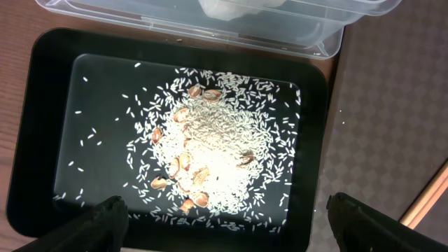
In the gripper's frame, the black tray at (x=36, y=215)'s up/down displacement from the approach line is 9.9 cm down.
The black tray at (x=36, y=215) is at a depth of 21.5 cm.
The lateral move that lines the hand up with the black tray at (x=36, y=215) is 18.0 cm left.
